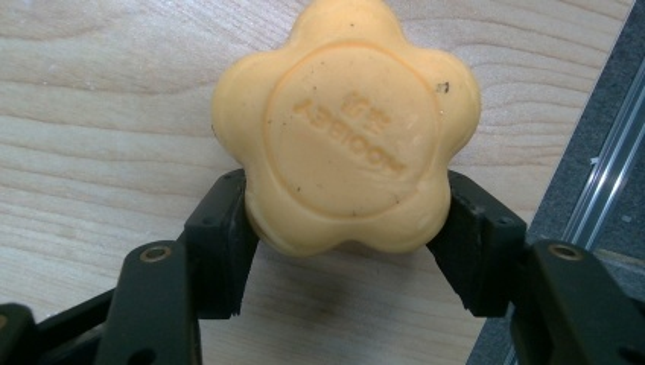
In three-dimensional space, how far apart are the surface at (160, 61) and the surface at (371, 17)? [cm] Format: JSON
Answer:
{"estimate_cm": 7.0}
What's the distance from my viewpoint to the surface at (66, 329)? [cm] Format: JSON
Answer:
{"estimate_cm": 6.1}
How far does the surface at (586, 230) sit from the surface at (131, 218)? [cm] Format: JSON
Answer:
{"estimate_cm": 107.1}
How far does the surface at (603, 231) sit from the surface at (498, 146)? [cm] Format: JSON
Answer:
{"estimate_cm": 101.7}
When you look at this picture and think about how far things are from the camera, which would you say is nearer, the surface at (160, 61) or the surface at (603, 231)? Format: JSON
Answer:
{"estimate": "surface at (160, 61)"}
